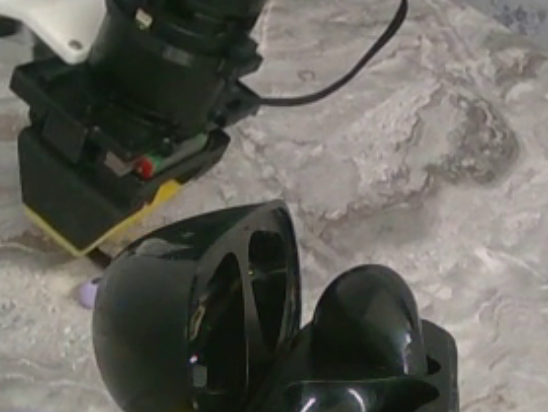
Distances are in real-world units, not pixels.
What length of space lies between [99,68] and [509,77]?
406mm

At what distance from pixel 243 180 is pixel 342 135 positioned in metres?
0.088

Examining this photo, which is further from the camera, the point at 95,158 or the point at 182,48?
the point at 95,158

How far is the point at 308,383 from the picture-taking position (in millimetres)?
73

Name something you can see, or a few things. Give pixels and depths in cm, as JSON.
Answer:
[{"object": "open charging case", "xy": [278, 359], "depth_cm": 8.0}]

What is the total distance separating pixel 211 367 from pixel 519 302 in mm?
387

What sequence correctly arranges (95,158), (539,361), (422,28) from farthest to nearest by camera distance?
(422,28), (539,361), (95,158)

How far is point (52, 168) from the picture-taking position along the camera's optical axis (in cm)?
32.1

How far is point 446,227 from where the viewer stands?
1.519ft

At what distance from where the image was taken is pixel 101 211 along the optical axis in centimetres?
32.4

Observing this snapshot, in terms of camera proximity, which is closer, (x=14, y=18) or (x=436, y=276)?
(x=14, y=18)

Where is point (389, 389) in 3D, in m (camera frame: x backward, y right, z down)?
(-0.075, 0.011, 0.018)

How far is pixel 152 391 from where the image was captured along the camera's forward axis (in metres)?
0.066

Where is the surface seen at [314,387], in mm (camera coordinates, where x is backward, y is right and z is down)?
(-73, 4, 17)

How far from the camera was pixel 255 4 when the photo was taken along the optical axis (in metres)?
0.293

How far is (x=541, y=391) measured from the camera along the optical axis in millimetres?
383

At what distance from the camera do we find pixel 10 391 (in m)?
0.329

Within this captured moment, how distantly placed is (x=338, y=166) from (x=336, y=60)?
0.421 feet
